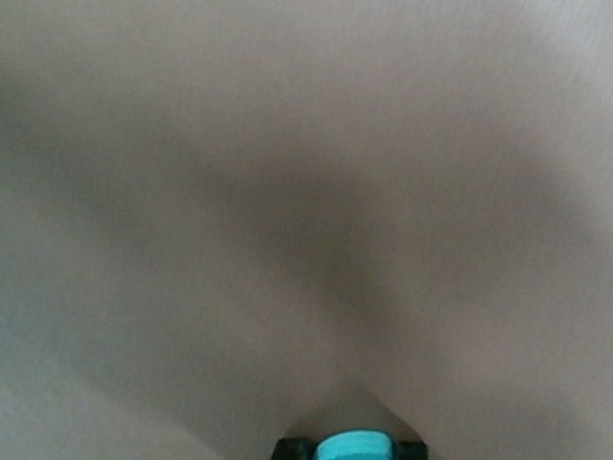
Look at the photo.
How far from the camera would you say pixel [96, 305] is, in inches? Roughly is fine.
Roughly 6 in from the viewpoint.

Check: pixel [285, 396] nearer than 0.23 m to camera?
yes

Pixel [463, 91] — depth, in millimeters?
Estimated at 124 mm.

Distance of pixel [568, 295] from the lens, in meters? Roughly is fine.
It's roughly 0.13 m from the lens.

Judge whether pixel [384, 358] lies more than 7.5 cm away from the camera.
yes

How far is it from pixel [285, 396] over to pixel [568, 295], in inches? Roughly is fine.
~3 in

